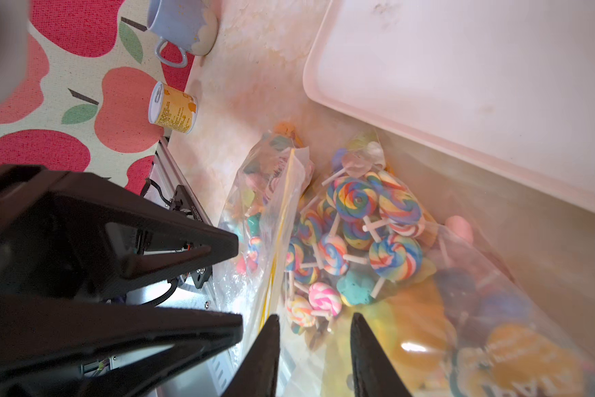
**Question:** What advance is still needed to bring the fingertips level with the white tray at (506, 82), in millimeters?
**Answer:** Close to 94 millimeters.

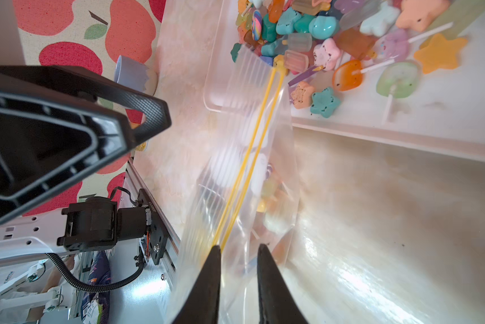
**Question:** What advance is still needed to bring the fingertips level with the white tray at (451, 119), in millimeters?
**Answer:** Close to 45 millimeters.

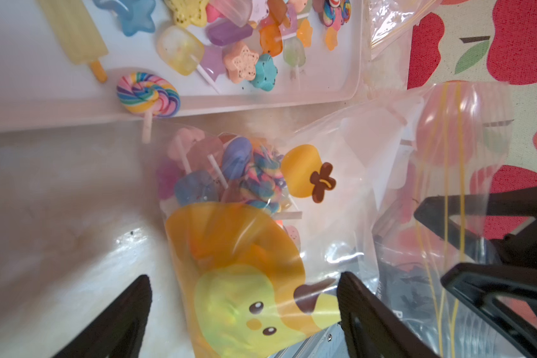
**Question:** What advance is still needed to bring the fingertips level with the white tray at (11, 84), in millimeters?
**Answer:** Close to 19 millimeters.

